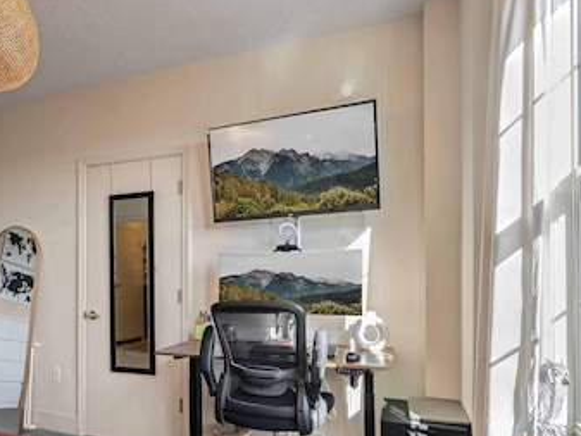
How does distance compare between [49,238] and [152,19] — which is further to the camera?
[49,238]

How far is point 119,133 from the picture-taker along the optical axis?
3510mm

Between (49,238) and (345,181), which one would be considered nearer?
(345,181)

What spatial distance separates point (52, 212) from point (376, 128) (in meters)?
2.62

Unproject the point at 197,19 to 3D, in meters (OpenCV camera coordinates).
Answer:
(-0.58, -1.18, 2.83)

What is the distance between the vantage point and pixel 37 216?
365cm

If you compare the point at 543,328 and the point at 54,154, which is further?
the point at 54,154

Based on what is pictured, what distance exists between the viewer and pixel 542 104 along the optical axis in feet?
6.01

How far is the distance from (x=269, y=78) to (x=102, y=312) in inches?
84.8

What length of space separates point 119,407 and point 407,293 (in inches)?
89.0

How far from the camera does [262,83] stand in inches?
128

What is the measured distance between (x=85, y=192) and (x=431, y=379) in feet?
9.30

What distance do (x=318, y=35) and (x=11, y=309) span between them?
327cm

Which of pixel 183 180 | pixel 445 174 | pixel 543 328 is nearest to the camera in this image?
pixel 543 328

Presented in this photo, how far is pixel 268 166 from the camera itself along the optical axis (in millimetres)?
3068

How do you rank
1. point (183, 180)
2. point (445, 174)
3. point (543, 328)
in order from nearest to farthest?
1. point (543, 328)
2. point (445, 174)
3. point (183, 180)

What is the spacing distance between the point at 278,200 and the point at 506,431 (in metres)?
1.79

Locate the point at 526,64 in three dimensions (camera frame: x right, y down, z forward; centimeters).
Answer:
(80, -53, 186)

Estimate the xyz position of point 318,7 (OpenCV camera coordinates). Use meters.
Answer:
(0.12, -1.19, 2.84)

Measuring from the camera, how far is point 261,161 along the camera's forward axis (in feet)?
10.1

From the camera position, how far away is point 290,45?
3.22 m

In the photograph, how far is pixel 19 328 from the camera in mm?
3552

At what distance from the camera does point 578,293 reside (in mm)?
1861
